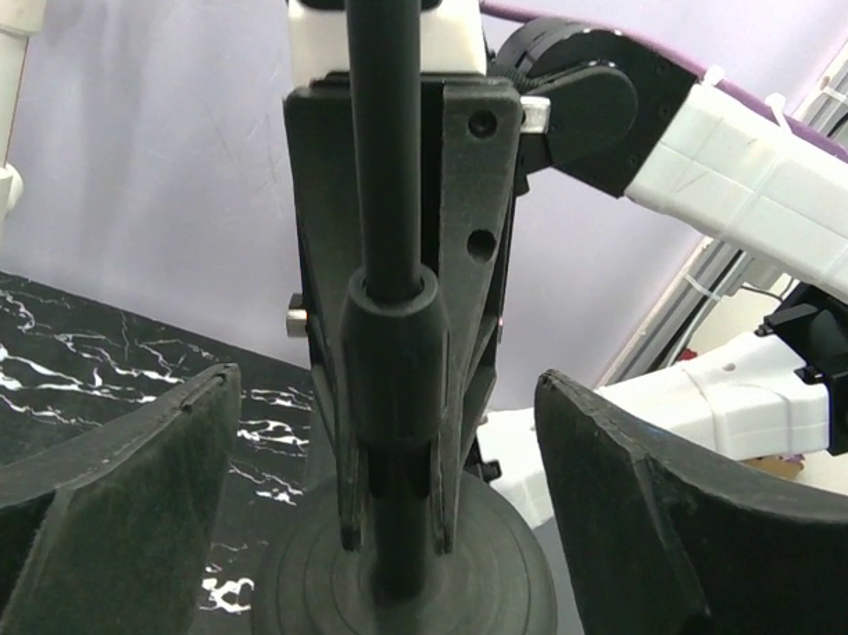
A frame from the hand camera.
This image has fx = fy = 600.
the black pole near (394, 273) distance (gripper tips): 1.7 in.
